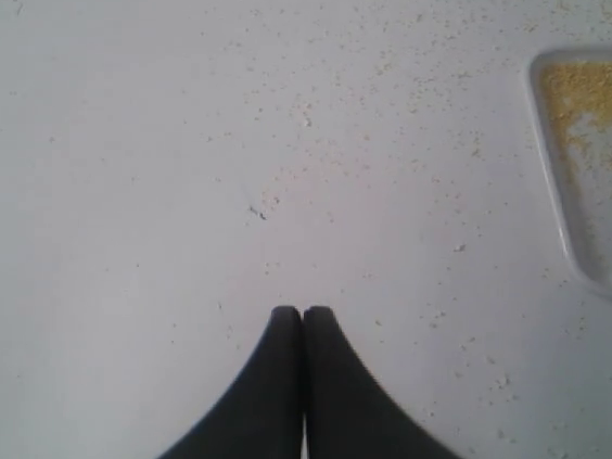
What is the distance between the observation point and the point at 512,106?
0.405 m

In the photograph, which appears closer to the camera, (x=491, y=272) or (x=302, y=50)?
(x=491, y=272)

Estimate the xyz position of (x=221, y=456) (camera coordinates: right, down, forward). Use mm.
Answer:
(-10, 27, 66)

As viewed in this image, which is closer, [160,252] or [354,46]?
[160,252]

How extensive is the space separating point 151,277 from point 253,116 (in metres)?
0.139

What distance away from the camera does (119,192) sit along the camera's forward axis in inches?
14.77

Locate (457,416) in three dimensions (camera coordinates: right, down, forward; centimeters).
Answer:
(9.3, 11.4, 33.9)

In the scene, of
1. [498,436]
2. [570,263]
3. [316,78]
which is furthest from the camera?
[316,78]

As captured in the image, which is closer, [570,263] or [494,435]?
[494,435]

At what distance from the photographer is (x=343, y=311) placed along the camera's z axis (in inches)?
14.00

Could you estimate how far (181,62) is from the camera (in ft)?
1.342

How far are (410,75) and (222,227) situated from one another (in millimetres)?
186

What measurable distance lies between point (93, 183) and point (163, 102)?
0.080m

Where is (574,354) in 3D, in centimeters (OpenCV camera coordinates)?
(17.1, 7.9, 35.2)

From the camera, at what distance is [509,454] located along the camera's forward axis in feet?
1.095

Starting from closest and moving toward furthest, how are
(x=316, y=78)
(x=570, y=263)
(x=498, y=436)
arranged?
(x=498, y=436), (x=570, y=263), (x=316, y=78)

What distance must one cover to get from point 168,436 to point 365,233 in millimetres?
179

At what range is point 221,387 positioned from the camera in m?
0.339

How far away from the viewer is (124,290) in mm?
355

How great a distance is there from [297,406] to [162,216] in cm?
30.3

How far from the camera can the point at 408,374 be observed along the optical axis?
1.133ft

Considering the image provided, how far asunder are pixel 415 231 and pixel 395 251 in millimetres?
20

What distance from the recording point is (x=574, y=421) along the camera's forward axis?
340 millimetres
